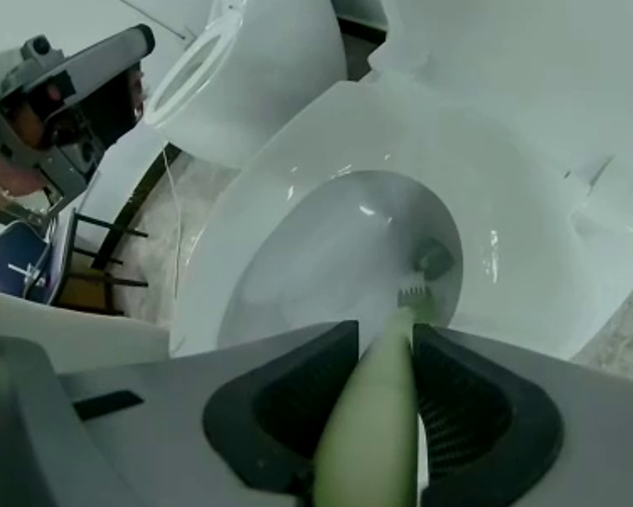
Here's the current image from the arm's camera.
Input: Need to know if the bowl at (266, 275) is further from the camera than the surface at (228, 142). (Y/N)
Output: N
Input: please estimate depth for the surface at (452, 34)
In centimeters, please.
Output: 16.2 centimeters.
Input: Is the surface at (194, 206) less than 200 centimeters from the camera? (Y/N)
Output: Y
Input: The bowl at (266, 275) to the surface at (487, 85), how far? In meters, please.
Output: About 0.353 meters.
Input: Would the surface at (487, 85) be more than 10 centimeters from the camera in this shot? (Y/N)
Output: Y
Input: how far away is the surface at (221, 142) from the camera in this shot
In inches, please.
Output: Estimated at 27.2 inches.
